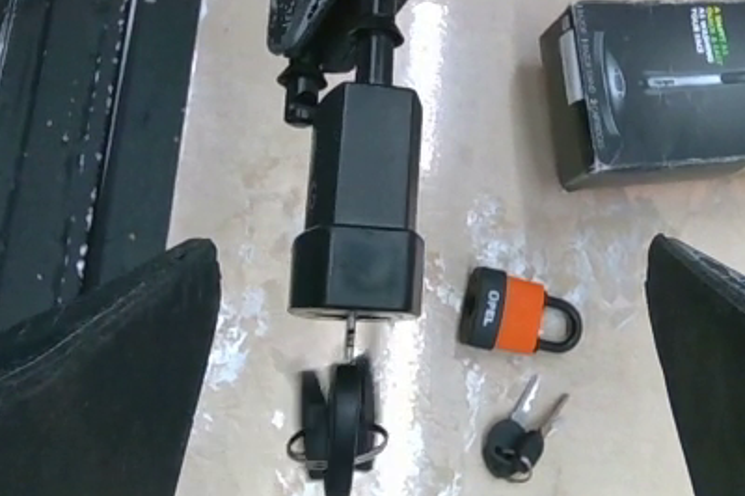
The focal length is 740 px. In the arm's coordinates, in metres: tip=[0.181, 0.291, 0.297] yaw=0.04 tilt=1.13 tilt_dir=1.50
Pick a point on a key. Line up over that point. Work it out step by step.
Key: at (505, 435)
Where the gripper would land: (432, 254)
Gap right in the image: about 0.102 m
Gap up in the image: about -0.068 m
Image right, in the arm's axes = (cos(yaw), sin(yaw)) = (cos(0.04), sin(0.04)) = (0.999, 0.040)
Image up, in the arm's axes = (-sin(yaw), cos(yaw)) = (-0.040, 0.999)
Move = gap right * image right + gap up * image up = 0.102 * (0.999, 0.040) + (-0.068) * (-0.040, 0.999) = (0.105, -0.064) m
Goal = tip + move = (0.181, 0.291) + (0.105, -0.064) = (0.286, 0.227) m
Length of the move = sqrt(0.105^2 + (-0.064)^2) = 0.123 m
Lined up before moving (within 0.02 m)? 0.123 >= 0.02, so no
